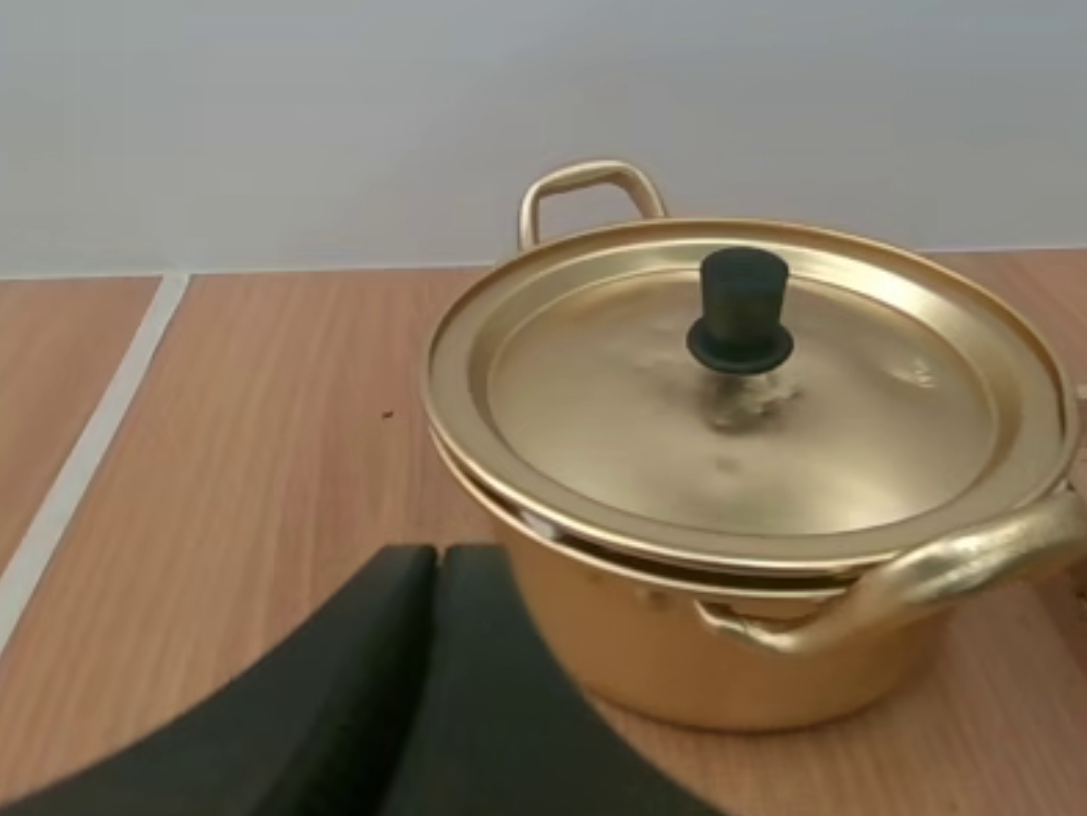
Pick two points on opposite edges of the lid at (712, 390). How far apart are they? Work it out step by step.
True size: about 16.5 cm
Edges: (436, 336), (1068, 460)
Apparent size = sqrt((1068 - 436)^2 + (460 - 336)^2) = 644 px
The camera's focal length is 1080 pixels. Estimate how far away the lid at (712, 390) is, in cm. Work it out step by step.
Distance = focal length * true size / apparent size = 1080 * 16.5 / 644 = 27.7 cm
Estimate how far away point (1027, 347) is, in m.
0.30
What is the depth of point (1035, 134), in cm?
47.8
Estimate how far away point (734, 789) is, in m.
0.26
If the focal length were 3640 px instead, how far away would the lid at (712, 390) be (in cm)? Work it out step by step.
Distance = focal length * true size / apparent size = 3640 * 16.5 / 644 = 93.3 cm
